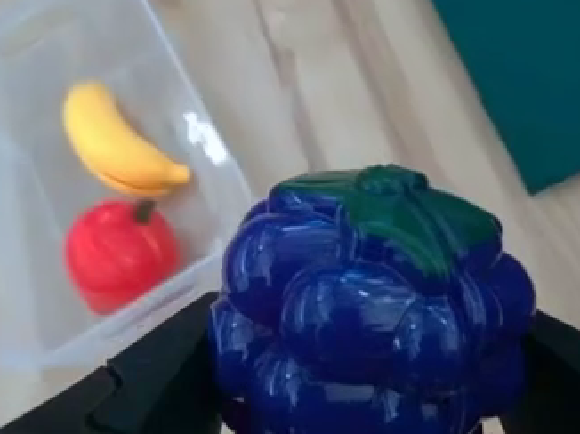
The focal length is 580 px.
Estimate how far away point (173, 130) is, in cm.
35.5
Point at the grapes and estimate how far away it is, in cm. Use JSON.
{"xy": [372, 342], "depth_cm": 7.2}
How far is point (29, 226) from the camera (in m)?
0.36
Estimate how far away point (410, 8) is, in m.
0.34
